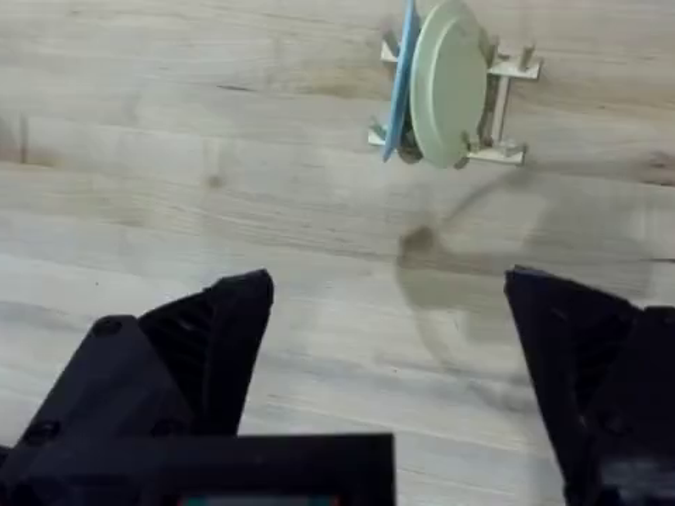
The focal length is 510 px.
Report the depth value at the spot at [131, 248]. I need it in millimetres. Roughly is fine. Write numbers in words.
five hundred six millimetres
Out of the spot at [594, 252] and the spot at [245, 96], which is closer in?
the spot at [594, 252]
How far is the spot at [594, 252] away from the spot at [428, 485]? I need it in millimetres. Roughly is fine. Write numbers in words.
two hundred forty-seven millimetres
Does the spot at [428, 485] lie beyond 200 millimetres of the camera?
yes
